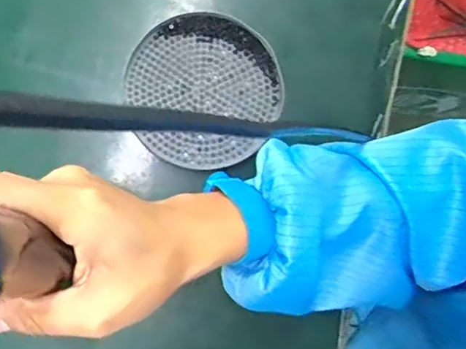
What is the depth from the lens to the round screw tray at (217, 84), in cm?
39.6
